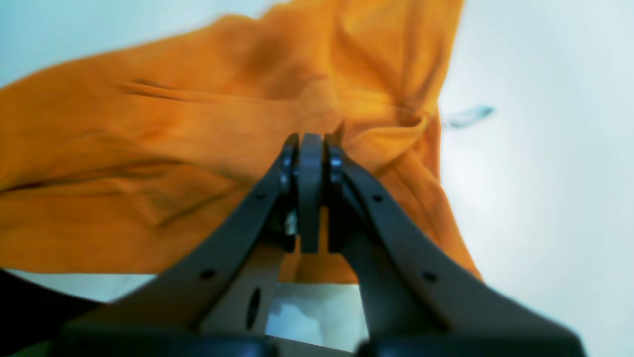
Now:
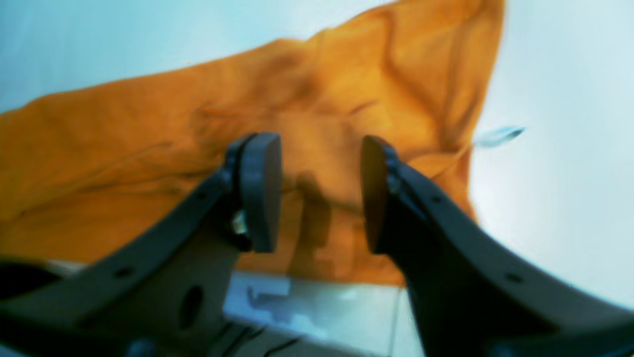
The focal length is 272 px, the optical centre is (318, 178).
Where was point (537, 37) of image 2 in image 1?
[506, 0]
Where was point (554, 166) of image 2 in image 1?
[529, 146]
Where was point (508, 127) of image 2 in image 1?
[478, 106]
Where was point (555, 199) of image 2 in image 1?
[531, 182]
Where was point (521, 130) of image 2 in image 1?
[492, 108]
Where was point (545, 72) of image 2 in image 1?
[516, 40]
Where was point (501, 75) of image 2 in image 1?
[468, 45]
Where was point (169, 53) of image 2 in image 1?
[101, 40]
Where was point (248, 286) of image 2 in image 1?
hidden
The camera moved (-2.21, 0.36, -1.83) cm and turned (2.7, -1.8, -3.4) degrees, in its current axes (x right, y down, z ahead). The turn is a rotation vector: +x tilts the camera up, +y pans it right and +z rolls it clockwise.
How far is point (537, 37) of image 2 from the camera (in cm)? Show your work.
Match in image 1: (506, 0)
Lens distortion: small
With the camera's turn undone = (506, 0) rotated by (-2.7, 1.8, 3.4) degrees = (523, 25)
Parallax in x = 523 - 537 = -14 px
Pixels from centre = 523 - 318 = 205 px
Depth = (focal length * move right - pixels from centre * move ahead) / parallax = (272 * (-2.21) - 205 * (-1.83)) / (-14) = (-601.12 - (-375.15)) / (-14) = -225.97 / (-14) = 16.1 cm
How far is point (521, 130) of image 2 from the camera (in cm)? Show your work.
Match in image 1: (492, 108)
Lens distortion: small
With the camera's turn undone = (492, 108) rotated by (-2.7, 1.8, 3.4) degrees = (506, 131)
Parallax in x = 506 - 521 = -15 px
Pixels from centre = 506 - 318 = 188 px
Depth = (focal length * move right - pixels from centre * move ahead) / parallax = (272 * (-2.21) - 188 * (-1.83)) / (-15) = (-601.12 - (-344.04)) / (-15) = -257.08 / (-15) = 17.1 cm
